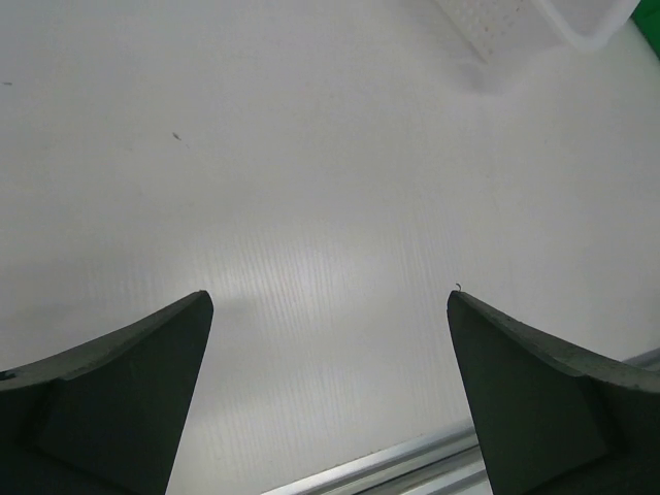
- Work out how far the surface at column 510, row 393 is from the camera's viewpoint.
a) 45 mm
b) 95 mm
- b
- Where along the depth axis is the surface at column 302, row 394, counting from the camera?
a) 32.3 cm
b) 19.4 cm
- a
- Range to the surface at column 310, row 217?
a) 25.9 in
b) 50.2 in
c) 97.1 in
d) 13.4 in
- d
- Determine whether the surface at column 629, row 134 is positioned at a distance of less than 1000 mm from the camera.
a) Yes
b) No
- a
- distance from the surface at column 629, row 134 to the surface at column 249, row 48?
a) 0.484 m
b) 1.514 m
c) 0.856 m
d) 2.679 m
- a
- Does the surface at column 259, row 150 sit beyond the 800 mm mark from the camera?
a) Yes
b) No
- b
